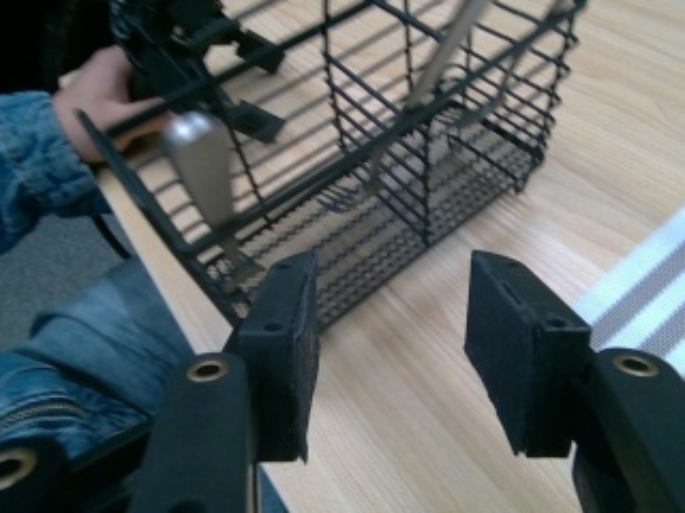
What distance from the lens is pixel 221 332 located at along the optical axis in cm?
27.8

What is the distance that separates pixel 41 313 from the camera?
418mm

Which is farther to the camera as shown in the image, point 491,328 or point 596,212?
point 596,212

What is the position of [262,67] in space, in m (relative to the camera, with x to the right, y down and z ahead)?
(-0.071, -0.169, 0.417)

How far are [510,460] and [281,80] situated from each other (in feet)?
1.148

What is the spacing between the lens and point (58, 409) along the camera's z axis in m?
0.244

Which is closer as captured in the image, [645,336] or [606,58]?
[645,336]

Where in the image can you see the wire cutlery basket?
(386,140)

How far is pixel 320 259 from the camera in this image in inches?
11.56

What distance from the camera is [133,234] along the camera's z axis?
33.9 cm

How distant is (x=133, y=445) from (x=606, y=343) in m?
0.239

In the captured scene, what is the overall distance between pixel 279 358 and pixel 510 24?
1.418 feet

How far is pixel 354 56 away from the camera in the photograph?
41.8cm

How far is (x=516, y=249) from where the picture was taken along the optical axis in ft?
0.906

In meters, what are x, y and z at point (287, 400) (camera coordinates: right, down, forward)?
(-0.009, 0.023, 0.074)

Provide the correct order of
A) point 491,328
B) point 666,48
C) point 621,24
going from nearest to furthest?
point 491,328
point 666,48
point 621,24

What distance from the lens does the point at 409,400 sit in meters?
0.236

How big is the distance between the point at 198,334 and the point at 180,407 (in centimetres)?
22.9
